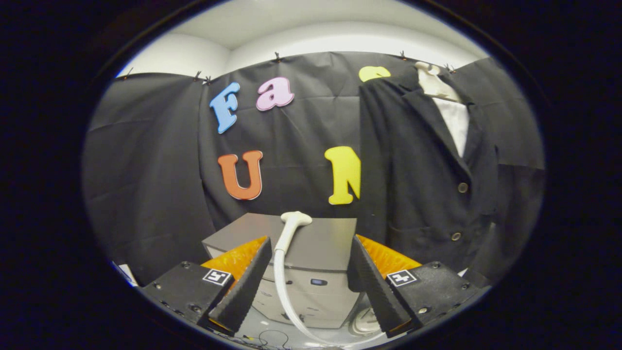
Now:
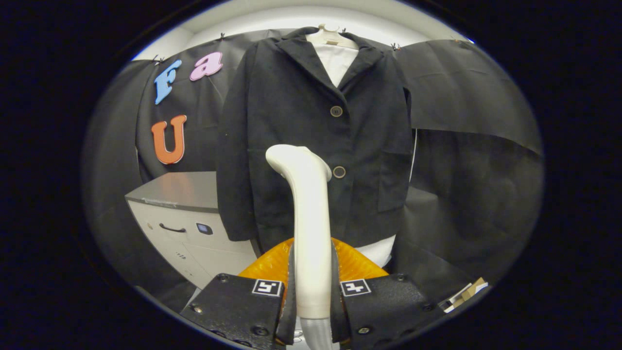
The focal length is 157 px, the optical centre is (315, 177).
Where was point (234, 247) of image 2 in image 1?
[349, 297]
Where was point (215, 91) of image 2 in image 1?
[293, 126]
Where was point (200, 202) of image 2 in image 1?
[323, 266]
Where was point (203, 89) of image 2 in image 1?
[277, 122]
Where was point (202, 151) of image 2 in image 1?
[283, 191]
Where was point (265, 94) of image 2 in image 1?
[412, 169]
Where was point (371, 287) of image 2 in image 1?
on the gripper
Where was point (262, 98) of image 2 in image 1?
[410, 175]
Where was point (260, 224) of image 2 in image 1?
hidden
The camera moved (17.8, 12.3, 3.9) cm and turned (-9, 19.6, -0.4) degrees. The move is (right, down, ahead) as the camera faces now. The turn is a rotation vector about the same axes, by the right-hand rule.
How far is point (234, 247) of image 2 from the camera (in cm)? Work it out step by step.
Same point in image 1: (349, 297)
Lens distortion: too large to triangulate
Estimated depth ≈ 31.5 cm
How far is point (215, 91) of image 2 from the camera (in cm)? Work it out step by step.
Same point in image 1: (293, 126)
Lens distortion: too large to triangulate
Estimated depth ≈ 54.9 cm
